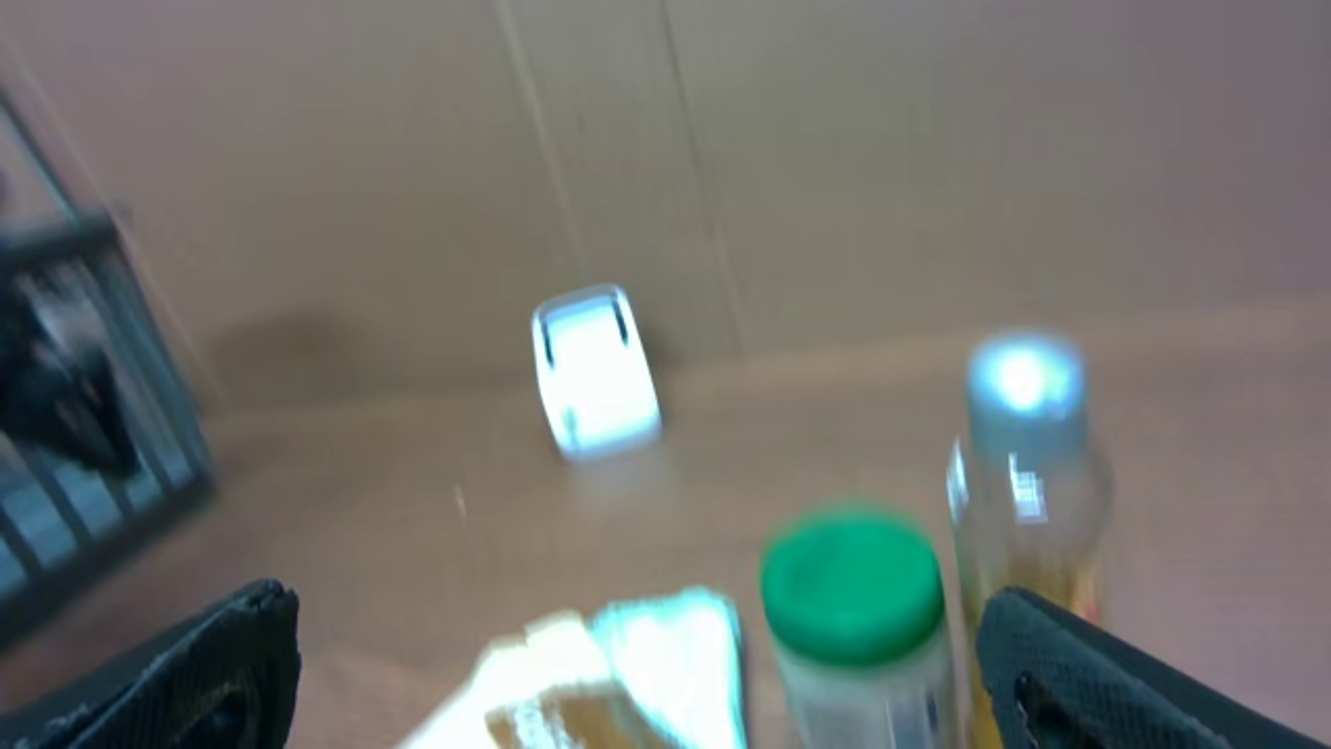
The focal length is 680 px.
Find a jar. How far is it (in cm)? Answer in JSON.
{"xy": [853, 581], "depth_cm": 23.9}
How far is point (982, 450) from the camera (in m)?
0.194
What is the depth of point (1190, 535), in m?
0.321
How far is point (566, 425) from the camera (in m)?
0.546
